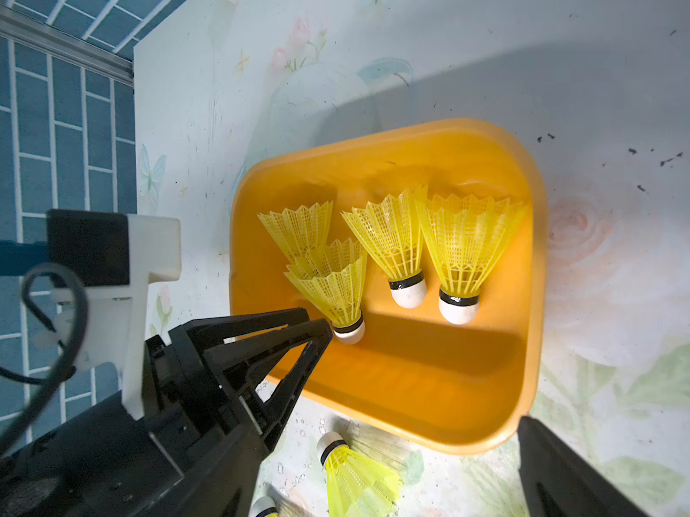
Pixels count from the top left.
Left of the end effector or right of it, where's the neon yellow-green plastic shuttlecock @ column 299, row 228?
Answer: I'd say left.
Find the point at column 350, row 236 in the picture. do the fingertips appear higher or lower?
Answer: In the picture, the fingertips appear lower than the point at column 350, row 236.
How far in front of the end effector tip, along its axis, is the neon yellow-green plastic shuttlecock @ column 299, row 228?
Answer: That'd be 17.7 centimetres.
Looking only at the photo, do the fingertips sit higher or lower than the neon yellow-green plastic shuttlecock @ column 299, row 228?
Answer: The fingertips are lower in the photo.
